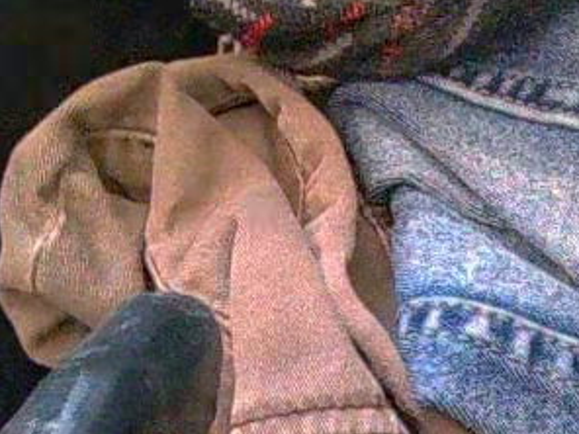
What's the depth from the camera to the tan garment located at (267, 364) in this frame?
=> 13.9 cm
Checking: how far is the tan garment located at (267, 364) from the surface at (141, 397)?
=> 6.3 cm
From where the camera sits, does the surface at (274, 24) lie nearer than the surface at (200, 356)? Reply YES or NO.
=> NO
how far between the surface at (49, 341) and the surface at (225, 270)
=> 4.0 cm
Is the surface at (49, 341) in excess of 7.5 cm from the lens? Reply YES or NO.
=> YES
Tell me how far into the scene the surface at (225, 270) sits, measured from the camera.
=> 15.2 cm
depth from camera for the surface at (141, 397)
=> 7.7 cm
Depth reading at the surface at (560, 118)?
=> 16.2 cm
